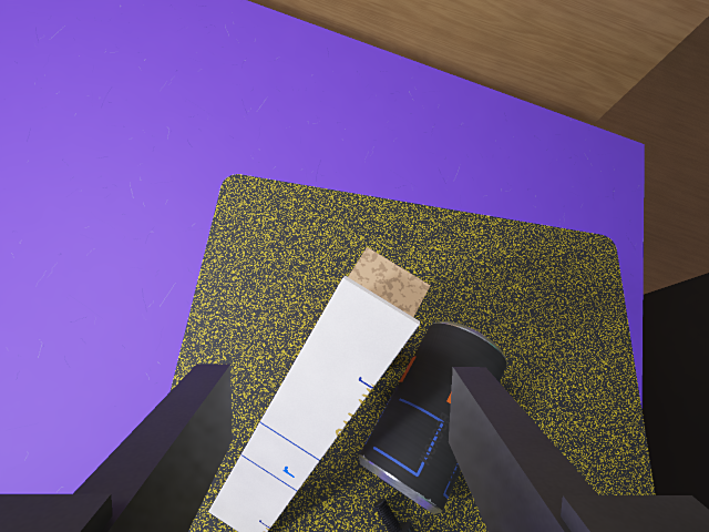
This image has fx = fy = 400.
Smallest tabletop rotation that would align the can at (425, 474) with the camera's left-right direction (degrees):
58
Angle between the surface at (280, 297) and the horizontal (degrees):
0
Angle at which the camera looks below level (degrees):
68
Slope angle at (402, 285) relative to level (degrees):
0
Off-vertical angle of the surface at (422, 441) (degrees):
76
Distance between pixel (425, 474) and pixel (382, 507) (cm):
6.0
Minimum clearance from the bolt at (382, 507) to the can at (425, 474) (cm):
1.0
